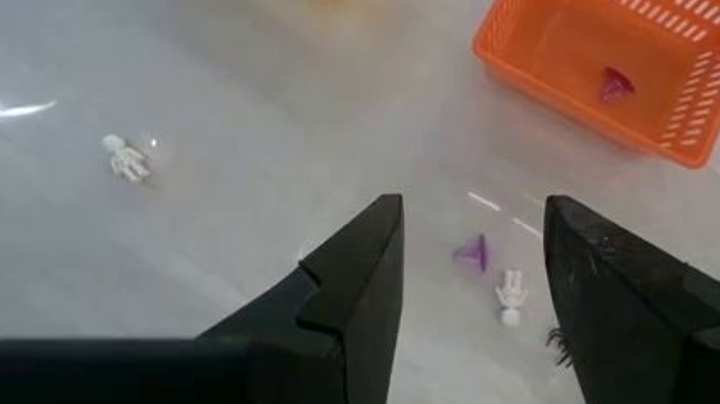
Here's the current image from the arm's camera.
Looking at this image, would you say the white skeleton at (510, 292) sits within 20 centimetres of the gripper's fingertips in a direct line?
no
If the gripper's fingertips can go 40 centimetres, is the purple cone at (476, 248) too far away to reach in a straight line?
no
